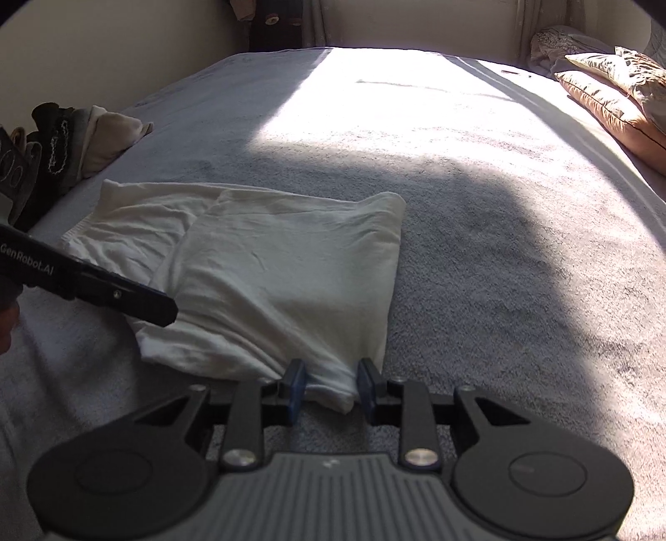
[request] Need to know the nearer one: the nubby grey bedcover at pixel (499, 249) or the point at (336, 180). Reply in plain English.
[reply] Pretty sure it's the nubby grey bedcover at pixel (499, 249).
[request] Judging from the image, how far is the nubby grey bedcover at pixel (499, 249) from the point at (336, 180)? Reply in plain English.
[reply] The distance is about 16.8cm.
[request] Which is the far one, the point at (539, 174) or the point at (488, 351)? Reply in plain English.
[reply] The point at (539, 174) is further away.
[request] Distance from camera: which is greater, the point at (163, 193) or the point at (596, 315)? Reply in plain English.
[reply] The point at (163, 193) is the farther one.
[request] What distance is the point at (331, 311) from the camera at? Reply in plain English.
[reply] About 18.0cm.
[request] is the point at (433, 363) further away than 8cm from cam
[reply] yes
